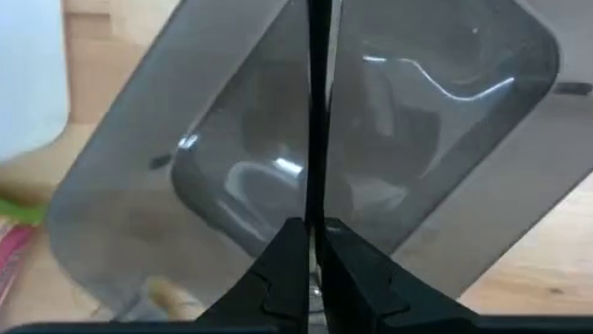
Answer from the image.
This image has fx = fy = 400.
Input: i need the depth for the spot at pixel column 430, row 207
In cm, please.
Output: The camera is 20.2 cm from the spot at pixel column 430, row 207.
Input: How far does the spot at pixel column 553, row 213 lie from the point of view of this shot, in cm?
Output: It's roughly 19.8 cm from the lens.
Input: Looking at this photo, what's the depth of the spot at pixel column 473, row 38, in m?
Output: Depth: 0.184 m.
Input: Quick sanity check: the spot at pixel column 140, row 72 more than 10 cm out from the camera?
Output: yes
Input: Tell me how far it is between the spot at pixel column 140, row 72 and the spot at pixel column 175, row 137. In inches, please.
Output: Straight line: 1.5 in.
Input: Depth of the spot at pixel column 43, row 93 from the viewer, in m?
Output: It's roughly 0.184 m from the lens.
